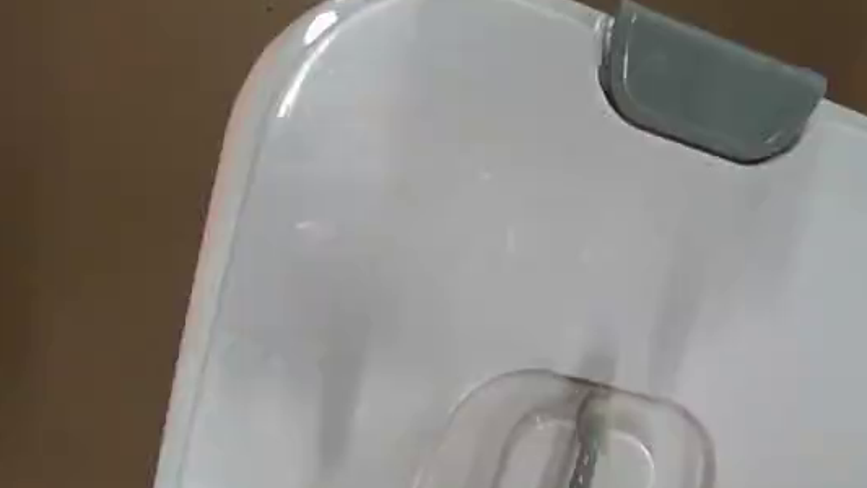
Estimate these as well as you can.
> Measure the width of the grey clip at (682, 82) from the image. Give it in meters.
0.029 meters
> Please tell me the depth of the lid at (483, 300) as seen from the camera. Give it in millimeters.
180 millimeters
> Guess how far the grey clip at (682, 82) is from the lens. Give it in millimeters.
174 millimeters
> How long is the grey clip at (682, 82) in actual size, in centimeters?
6.1 centimeters
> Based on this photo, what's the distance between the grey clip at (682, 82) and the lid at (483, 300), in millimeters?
82 millimeters
